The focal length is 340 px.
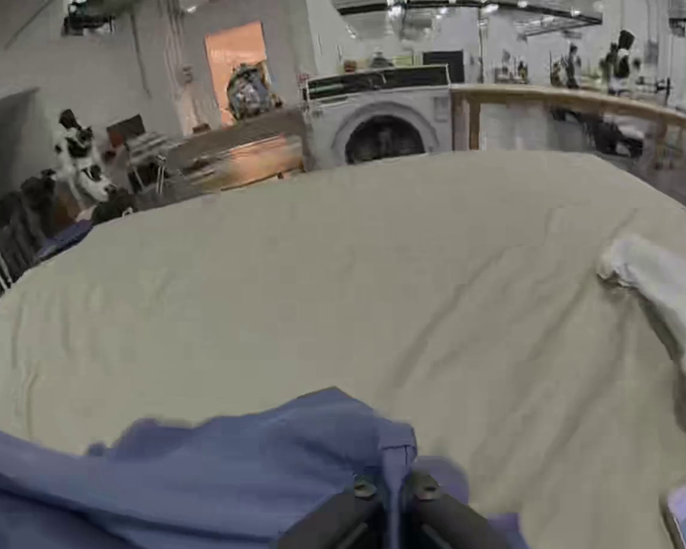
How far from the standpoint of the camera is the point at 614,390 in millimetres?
207

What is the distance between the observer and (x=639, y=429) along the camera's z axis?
17.2 centimetres

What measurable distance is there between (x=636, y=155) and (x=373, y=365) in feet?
14.421

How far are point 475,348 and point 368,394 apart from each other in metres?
0.108

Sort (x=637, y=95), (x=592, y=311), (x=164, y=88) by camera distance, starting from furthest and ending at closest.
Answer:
(x=164, y=88) → (x=637, y=95) → (x=592, y=311)

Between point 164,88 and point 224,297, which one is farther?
point 164,88

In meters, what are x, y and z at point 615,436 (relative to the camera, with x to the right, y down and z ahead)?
(0.203, 0.117, 0.176)

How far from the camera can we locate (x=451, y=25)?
18.559 feet

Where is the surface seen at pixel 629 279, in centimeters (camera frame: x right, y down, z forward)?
(33.2, -0.6, 29.9)

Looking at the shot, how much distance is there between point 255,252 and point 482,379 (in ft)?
1.358

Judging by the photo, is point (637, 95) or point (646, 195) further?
point (637, 95)

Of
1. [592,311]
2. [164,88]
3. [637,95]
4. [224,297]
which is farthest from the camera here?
[164,88]

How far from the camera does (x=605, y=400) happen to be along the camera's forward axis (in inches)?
8.00

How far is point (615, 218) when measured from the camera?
17.78 inches

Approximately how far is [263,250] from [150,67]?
6441 millimetres

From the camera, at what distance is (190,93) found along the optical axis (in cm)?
539.6

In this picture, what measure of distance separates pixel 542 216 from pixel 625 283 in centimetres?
21.0

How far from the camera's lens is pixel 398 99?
1.282 metres

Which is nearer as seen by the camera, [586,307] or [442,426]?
[442,426]

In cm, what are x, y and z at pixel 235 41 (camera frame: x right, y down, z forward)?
(-206.4, -426.7, 515.8)

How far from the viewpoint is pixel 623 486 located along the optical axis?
144 millimetres

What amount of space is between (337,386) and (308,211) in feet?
1.437

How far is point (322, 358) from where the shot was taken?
32.3 centimetres
